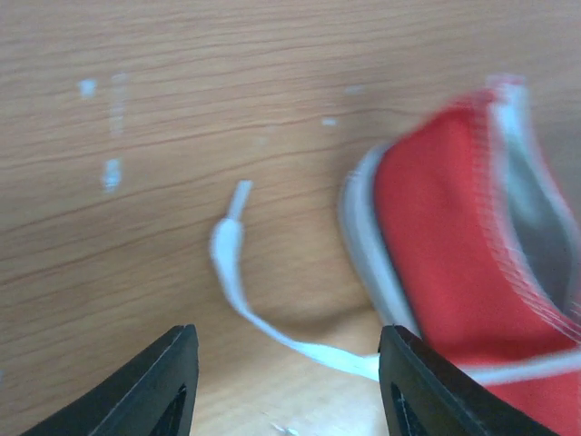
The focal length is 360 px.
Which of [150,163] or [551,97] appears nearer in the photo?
[150,163]

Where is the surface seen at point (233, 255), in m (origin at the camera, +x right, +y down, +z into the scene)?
(-0.022, 0.015, 0.144)

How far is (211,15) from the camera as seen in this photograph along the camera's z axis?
0.17 metres

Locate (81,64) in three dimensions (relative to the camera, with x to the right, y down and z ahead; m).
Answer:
(-0.084, -0.064, 0.144)

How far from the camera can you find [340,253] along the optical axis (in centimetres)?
16.0

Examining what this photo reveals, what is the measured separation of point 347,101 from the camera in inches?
7.04

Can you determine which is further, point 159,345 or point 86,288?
point 86,288

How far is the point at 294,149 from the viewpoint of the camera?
165 mm

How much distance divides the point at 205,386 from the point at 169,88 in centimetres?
12.3

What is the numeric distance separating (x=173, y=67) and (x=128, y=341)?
115 millimetres

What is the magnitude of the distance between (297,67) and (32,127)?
4.60 inches

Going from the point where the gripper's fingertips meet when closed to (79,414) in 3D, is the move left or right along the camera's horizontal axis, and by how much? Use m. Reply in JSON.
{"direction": "left", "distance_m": 0.033}

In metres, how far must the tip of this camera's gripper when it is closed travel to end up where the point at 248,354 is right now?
0.05

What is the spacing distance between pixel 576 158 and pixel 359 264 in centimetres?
17.3

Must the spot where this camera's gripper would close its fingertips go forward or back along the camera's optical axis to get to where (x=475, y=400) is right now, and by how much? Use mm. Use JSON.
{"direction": "back", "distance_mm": 37}

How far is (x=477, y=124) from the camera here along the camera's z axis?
110mm

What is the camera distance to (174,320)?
0.13 meters

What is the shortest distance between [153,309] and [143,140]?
0.07 metres

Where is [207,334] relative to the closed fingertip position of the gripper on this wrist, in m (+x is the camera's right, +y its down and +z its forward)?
(-0.031, 0.010, 0.041)

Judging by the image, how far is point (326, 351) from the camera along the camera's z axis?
140 millimetres

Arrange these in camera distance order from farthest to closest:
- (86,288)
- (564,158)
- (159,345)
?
1. (564,158)
2. (86,288)
3. (159,345)

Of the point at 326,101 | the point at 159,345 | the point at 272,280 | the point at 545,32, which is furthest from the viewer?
the point at 545,32

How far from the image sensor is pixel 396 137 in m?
0.18

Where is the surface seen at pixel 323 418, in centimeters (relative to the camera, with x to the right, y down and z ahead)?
(1.5, 8.0, 14.2)

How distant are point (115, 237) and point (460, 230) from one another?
12.4 cm

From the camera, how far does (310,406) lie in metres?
0.14

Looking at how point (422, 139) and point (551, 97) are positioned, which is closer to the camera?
point (422, 139)
